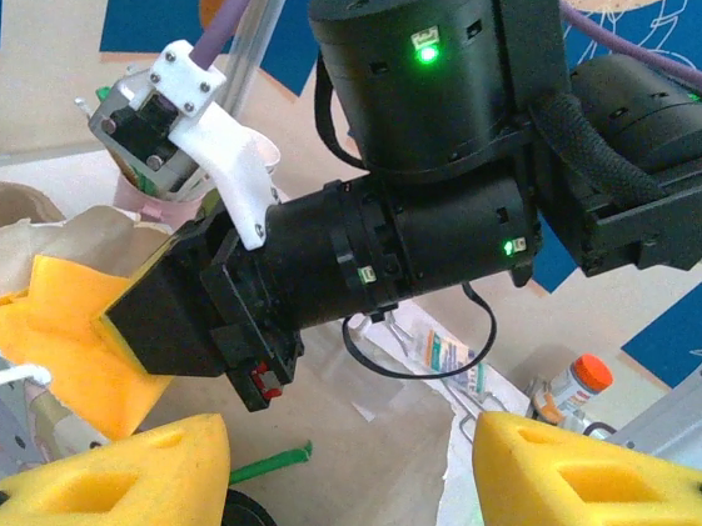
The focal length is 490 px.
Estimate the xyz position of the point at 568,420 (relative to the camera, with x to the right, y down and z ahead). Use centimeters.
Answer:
(33.0, 23.9, 75.2)

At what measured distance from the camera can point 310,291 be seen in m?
0.195

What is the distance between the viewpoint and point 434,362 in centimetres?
69.5

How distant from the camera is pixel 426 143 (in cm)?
15.6

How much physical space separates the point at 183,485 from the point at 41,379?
0.414 feet

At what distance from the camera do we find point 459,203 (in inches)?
7.09

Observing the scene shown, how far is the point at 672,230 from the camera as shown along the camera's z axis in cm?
16.6

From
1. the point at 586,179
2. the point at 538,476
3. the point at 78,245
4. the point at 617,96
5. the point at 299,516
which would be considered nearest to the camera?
the point at 538,476

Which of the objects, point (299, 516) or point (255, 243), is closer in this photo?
point (255, 243)

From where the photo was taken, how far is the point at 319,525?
1.099 feet

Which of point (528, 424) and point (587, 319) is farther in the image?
point (587, 319)

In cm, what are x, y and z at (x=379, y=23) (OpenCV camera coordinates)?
(0.8, -6.5, 13.1)

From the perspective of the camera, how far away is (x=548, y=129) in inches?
6.22

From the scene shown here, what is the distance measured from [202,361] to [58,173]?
544 mm

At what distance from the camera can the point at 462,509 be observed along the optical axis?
1.795 feet

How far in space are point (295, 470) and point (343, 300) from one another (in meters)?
0.183

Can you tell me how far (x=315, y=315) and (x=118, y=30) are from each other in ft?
2.056

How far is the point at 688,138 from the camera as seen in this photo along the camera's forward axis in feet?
0.524

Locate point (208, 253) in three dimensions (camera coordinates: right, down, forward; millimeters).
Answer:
(-57, -4, 195)

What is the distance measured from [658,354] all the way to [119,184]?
742 mm

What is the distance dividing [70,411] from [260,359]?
0.068m

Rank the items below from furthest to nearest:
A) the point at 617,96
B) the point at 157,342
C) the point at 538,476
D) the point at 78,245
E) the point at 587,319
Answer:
the point at 587,319 > the point at 78,245 > the point at 157,342 > the point at 617,96 > the point at 538,476

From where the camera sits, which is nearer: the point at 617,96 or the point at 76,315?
the point at 617,96
